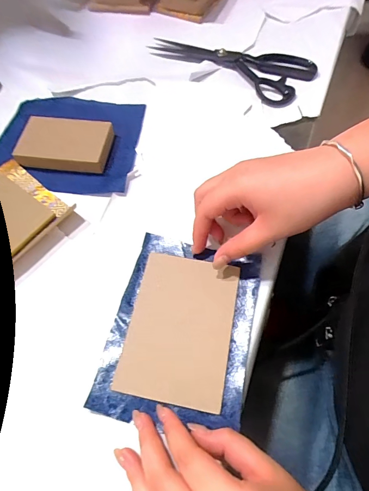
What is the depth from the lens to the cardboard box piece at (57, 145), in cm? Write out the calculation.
Edges: (17, 141), (111, 148)
Actual size parallel to the image plane ≈ 11.5 cm
Size in the image = √((111 - 17)² + (148 - 141)²) = 94 px
Focal length ≈ 330 px
Distance from the camera = focal length × actual size / size in the image = 330 × 11.5 / 94 = 40.4 cm
